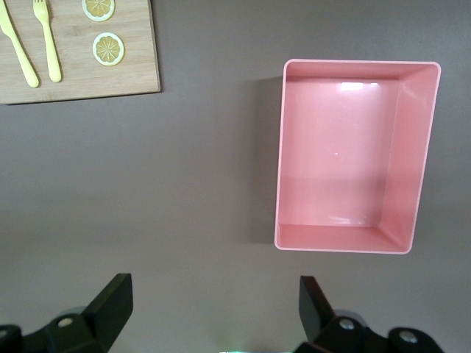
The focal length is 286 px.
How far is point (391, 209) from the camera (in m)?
0.549
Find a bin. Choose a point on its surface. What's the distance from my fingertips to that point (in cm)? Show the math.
Where the fingertips would meet: at (218, 281), depth ≈ 16.4 cm
Bin: at (345, 154), depth ≈ 55.7 cm
Ahead = object depth − fingertip depth = 55.7 − 16.4 = 39.3 cm
Right of the fingertips ≈ 22.3 cm
Down from the fingertips ≈ -10.5 cm
Distance = √(ahead² + right² + down²) = √(39.3² + 22.3² + (-10.5)²) = 46.4 cm
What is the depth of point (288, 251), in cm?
60.7
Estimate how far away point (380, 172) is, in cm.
56.2
